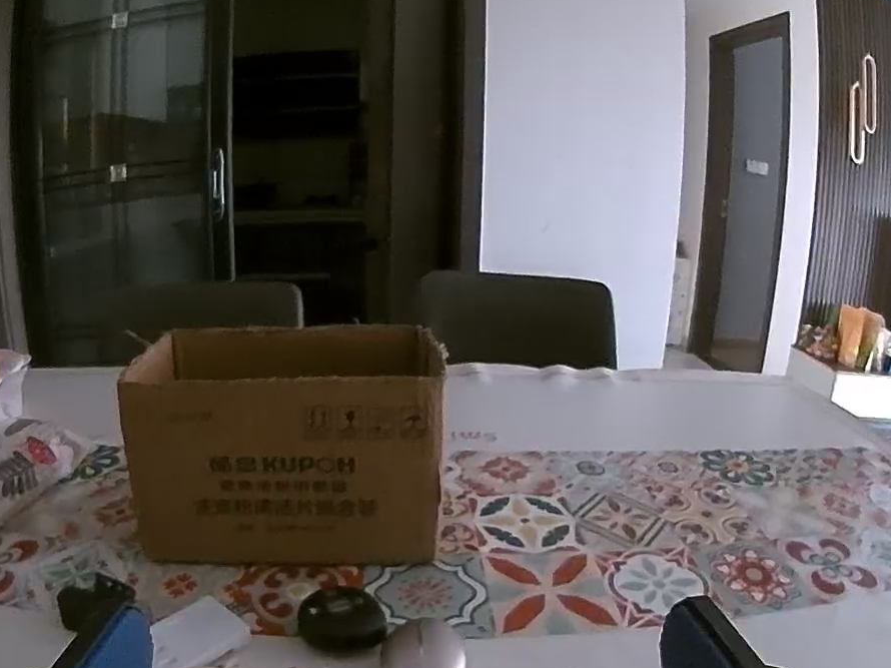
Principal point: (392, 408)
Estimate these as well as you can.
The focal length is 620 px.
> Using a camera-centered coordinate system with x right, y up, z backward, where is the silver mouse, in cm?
(1.2, -13.2, -34.4)
